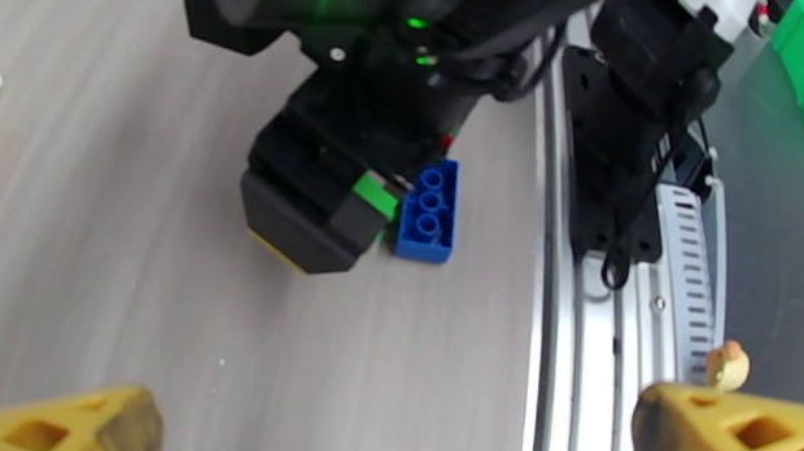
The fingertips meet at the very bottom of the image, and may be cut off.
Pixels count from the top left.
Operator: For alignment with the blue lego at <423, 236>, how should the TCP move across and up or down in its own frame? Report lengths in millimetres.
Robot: right by 20 millimetres; down by 96 millimetres
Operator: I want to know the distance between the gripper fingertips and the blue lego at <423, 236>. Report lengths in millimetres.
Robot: 222 millimetres
